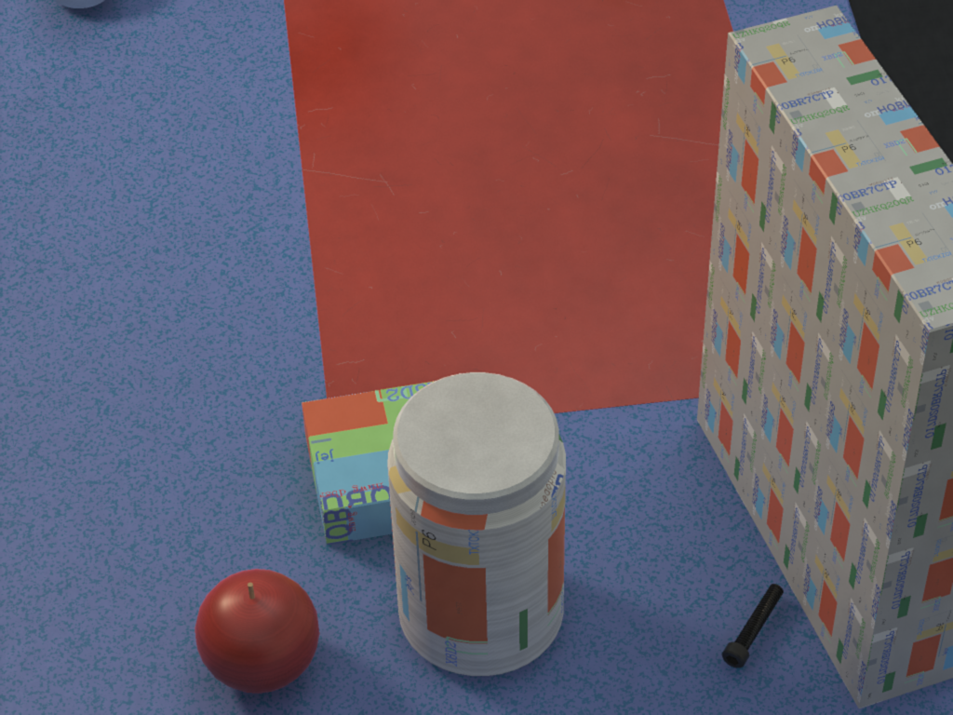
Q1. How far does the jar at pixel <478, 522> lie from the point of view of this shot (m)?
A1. 1.051 m

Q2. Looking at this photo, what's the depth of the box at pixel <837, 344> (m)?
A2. 1.026 m

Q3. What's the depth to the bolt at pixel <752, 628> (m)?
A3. 1.150 m

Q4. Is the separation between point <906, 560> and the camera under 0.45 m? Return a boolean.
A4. False

